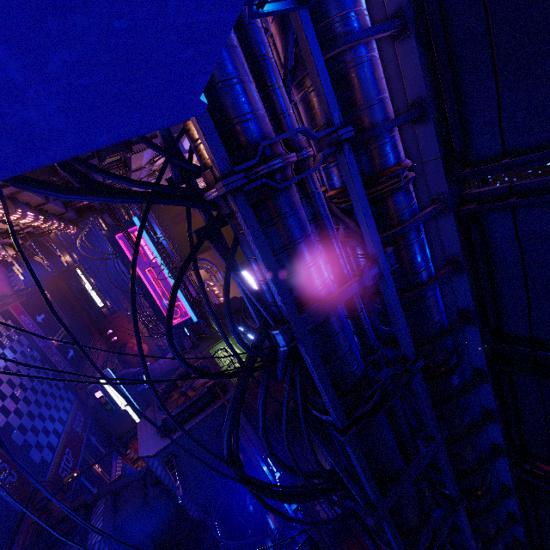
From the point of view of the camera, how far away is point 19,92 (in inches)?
43.9

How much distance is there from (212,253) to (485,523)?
64.4 meters

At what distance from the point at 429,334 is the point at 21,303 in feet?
129

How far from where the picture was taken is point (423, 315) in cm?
651

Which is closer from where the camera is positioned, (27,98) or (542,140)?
(27,98)

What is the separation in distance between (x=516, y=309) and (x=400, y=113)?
523 cm

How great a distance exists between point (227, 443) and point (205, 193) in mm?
4702

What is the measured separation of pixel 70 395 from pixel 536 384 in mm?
36733

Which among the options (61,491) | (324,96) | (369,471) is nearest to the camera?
(324,96)

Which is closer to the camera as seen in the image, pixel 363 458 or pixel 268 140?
pixel 268 140

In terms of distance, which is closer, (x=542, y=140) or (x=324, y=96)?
(x=324, y=96)

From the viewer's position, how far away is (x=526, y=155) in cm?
494

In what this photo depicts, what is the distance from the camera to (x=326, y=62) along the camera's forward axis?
490 centimetres

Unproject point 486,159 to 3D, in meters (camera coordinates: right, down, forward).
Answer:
(4.19, -2.28, 5.43)

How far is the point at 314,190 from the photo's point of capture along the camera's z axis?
18.5ft

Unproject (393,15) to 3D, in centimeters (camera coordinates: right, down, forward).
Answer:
(216, -476, 503)

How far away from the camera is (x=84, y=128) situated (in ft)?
5.41

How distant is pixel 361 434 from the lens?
6027 millimetres

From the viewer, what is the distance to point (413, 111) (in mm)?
5336

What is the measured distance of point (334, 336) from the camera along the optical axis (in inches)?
209

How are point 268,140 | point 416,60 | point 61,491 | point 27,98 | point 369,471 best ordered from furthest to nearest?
point 61,491, point 369,471, point 416,60, point 268,140, point 27,98

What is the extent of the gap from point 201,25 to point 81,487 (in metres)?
31.5

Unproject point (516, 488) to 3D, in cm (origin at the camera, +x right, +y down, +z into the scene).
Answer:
(773, 685, 882)
